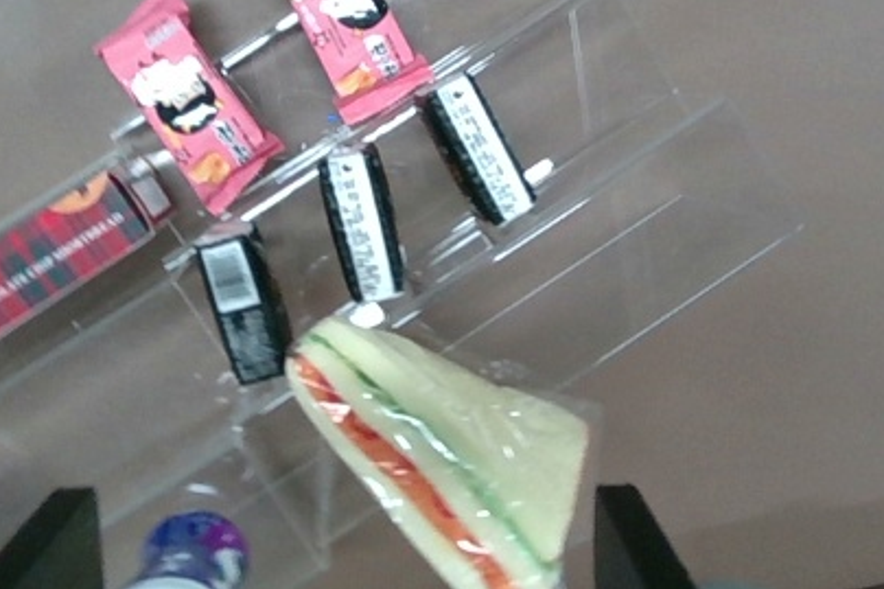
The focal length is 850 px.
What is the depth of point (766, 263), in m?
0.571
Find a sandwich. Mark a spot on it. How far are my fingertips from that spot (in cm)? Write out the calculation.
Where the fingertips would meet: at (354, 495), depth ≈ 15.5 cm
Sandwich: at (443, 478), depth ≈ 33.6 cm
Ahead = object depth − fingertip depth = 33.6 − 15.5 = 18.1 cm
Right of the fingertips ≈ 2.4 cm
Down from the fingertips ≈ 5.6 cm
Total distance = √(ahead² + right² + down²) = √(18.1² + 2.4² + 5.6²) = 19.1 cm
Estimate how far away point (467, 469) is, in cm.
33.4
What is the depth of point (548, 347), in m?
0.566
